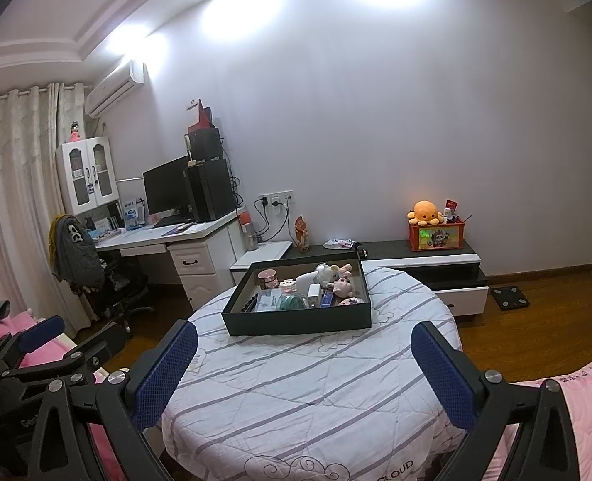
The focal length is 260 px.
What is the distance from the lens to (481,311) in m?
1.152

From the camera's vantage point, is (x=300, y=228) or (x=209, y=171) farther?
(x=300, y=228)

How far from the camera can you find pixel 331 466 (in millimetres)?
200

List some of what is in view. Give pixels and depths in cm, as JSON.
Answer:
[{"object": "striped white cloth", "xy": [307, 386], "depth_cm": 32.6}, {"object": "low cabinet", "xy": [428, 257], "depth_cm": 127.4}, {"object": "dark open box", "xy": [298, 321], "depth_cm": 44.0}]

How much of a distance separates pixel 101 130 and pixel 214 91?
1538 millimetres

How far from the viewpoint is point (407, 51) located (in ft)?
3.818

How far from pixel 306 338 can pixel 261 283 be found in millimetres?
205

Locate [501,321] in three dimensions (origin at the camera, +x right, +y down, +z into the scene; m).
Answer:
(1.229, 0.469, 1.109)

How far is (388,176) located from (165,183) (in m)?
1.585

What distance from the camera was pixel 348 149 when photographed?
4.911ft

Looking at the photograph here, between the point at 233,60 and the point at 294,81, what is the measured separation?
1.691ft

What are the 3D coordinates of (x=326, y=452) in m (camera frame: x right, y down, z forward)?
(0.034, 0.243, 0.219)

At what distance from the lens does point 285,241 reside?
180.1 centimetres

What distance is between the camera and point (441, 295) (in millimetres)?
1196

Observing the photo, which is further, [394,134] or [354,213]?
[354,213]

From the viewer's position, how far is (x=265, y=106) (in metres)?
1.525

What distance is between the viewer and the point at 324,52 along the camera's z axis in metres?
1.308

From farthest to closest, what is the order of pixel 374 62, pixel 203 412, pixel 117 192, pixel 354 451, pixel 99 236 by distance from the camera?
1. pixel 117 192
2. pixel 99 236
3. pixel 374 62
4. pixel 203 412
5. pixel 354 451
